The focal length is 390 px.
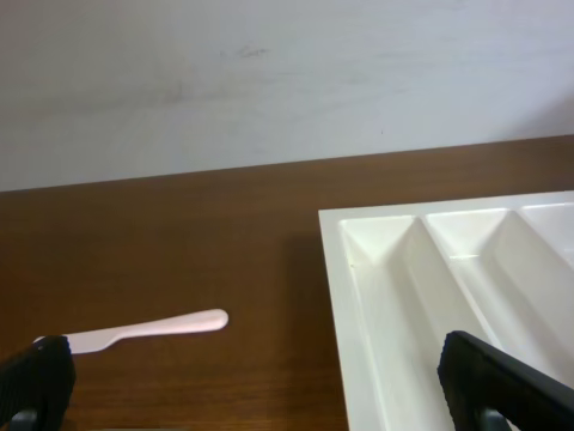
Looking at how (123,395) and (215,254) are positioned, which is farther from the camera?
(215,254)

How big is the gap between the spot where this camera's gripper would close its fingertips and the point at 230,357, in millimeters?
218

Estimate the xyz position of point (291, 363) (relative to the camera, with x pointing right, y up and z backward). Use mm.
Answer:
(3, -109, -288)

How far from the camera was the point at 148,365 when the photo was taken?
29.3 centimetres

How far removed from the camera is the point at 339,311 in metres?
0.261

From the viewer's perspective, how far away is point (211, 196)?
0.531 meters

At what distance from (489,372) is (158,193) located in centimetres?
52.9

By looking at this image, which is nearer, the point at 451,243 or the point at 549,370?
the point at 549,370

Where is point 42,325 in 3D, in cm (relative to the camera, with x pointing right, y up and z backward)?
(-22.4, -10.0, -33.8)

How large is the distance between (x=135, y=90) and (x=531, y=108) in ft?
1.884

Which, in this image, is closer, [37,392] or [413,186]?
[37,392]

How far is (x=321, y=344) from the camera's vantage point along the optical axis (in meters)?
0.301

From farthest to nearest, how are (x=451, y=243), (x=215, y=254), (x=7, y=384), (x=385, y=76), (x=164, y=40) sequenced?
(x=385, y=76)
(x=164, y=40)
(x=215, y=254)
(x=451, y=243)
(x=7, y=384)

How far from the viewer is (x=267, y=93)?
21.88 inches

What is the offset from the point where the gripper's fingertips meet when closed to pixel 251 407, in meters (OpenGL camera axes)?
(-0.016, -0.095, -0.164)

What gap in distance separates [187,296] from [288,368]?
126mm

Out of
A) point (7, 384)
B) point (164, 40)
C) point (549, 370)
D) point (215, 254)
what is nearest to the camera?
point (7, 384)

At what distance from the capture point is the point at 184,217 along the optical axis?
487 mm

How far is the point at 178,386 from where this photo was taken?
27.6cm

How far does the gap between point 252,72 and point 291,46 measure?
62 mm

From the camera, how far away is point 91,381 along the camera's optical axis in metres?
0.283

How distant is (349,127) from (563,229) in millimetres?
307

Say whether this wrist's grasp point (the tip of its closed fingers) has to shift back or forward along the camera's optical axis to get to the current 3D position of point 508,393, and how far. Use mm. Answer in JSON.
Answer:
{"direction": "back", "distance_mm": 21}

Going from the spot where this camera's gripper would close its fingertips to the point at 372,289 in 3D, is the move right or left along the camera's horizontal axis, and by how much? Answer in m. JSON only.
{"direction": "right", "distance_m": 0.083}

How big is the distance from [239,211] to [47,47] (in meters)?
0.354

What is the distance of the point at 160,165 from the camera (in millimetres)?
599

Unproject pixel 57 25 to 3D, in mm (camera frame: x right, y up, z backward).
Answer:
(-309, 256, -500)
